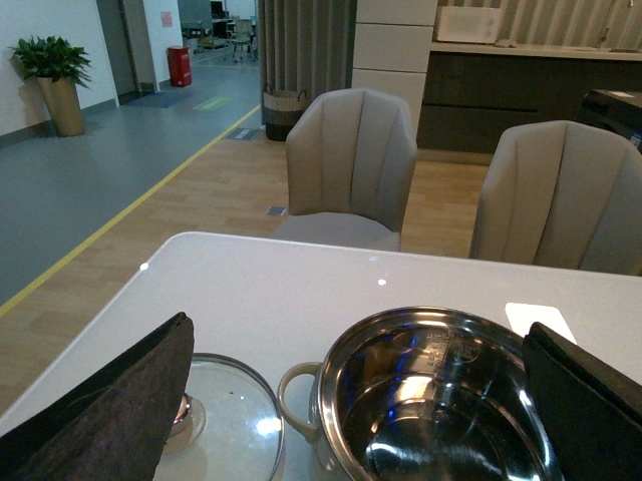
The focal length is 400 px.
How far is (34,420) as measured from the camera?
0.209ft

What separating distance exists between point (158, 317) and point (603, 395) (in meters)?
0.65

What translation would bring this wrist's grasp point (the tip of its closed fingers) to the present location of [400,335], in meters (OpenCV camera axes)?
(0.076, 0.072, 0.321)

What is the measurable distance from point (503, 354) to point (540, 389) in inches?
13.70

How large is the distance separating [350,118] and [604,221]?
86.9 centimetres

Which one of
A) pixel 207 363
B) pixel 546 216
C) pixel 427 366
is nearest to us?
pixel 427 366

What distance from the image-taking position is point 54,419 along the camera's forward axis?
6.4cm

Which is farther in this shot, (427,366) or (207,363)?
(207,363)

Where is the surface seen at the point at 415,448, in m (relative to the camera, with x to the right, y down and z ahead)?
(0.098, 0.207, 0.409)

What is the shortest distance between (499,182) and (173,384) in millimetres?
1138

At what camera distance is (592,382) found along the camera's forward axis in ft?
0.26

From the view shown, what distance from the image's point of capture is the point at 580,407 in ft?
0.27

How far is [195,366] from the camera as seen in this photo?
52.9 cm

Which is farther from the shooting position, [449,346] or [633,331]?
[633,331]

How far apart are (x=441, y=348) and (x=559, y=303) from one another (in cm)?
39.1

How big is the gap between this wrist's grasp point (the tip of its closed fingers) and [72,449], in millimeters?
63

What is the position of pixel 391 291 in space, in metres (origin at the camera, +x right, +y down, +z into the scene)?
(0.126, 0.078, 0.709)

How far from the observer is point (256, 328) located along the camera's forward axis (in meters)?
0.62

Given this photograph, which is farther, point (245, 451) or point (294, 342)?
point (294, 342)

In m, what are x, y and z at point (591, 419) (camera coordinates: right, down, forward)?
(0.053, 0.034, 0.078)

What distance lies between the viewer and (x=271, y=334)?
60.6cm

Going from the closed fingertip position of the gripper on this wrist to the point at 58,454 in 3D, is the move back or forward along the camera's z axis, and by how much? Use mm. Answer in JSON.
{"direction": "back", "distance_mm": 44}

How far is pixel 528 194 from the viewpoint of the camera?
44.48 inches

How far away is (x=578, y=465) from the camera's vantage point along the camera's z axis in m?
0.08

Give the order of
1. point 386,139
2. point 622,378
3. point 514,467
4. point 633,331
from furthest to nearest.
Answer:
point 386,139, point 633,331, point 514,467, point 622,378

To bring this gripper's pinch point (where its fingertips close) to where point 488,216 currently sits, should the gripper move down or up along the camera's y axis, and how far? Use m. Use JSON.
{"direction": "up", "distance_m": 0.105}

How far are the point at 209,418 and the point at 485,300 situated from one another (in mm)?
488
